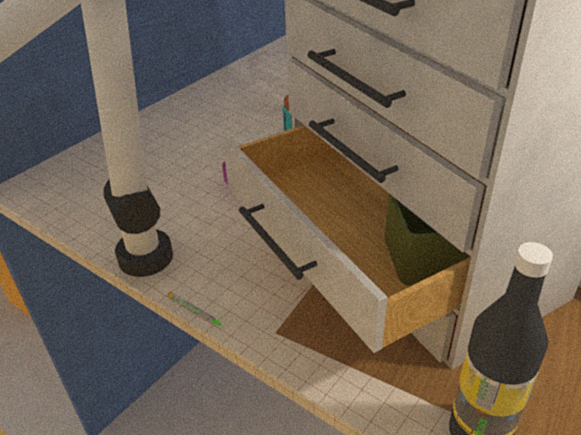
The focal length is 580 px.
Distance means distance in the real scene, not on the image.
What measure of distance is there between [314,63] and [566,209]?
38.3 cm

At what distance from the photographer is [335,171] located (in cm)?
98.0

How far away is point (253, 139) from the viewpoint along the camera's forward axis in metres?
1.290

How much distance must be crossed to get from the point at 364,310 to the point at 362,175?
0.352 m

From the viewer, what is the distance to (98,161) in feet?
4.073

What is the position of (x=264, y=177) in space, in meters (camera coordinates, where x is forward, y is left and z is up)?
(0.818, 0.037, 0.057)

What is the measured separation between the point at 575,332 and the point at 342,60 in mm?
516

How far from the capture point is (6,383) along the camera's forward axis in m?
1.893

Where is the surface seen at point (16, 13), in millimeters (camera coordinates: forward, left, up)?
(724, 338, 253)

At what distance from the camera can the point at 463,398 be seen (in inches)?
26.07

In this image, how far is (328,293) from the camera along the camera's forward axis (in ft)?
2.437

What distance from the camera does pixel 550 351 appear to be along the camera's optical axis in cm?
81.3

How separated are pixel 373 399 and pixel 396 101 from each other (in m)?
0.386

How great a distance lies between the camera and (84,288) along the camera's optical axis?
147.6 cm

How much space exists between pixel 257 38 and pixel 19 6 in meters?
1.003

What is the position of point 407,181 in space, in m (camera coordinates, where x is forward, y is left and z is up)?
(0.713, -0.145, 0.044)

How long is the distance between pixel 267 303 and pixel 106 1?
1.577 ft

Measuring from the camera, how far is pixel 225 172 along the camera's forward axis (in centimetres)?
114.1
